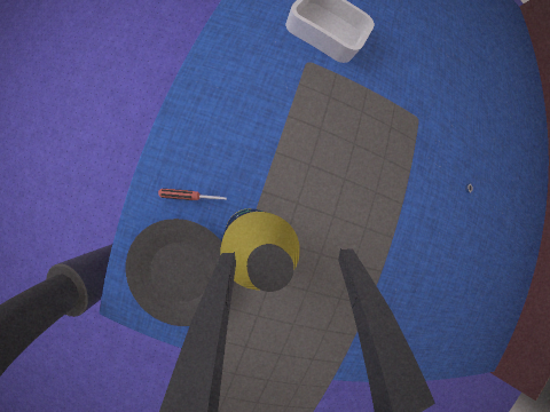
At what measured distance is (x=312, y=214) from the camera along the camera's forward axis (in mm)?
364

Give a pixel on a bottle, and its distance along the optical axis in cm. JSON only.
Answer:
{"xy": [266, 259], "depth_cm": 15.8}

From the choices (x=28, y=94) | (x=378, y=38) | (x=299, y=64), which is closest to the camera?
(x=299, y=64)

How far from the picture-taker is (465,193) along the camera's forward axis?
422 millimetres

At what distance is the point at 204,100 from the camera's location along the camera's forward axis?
1.103 feet

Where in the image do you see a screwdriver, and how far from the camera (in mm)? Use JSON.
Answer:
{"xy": [185, 195], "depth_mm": 322}

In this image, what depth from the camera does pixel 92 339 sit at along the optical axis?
0.863 m

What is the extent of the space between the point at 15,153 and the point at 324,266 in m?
1.481

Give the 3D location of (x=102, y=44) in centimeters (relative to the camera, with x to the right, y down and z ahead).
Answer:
(-82.4, -79.5, 84.8)

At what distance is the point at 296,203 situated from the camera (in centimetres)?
36.0

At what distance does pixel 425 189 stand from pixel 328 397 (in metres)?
1.243

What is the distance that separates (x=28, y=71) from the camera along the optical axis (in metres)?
0.762

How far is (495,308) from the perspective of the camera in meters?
0.461

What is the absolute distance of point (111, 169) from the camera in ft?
2.899

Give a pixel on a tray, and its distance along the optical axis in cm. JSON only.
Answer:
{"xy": [335, 22], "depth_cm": 36.7}

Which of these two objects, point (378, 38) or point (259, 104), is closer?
point (259, 104)

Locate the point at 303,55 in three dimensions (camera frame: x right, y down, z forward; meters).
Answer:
(0.048, -0.244, 0.360)

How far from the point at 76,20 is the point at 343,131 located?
1548 mm

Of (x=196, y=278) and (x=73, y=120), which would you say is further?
(x=73, y=120)

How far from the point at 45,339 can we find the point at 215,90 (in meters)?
1.499

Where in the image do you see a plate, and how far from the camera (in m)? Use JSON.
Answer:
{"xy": [172, 268], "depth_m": 0.327}
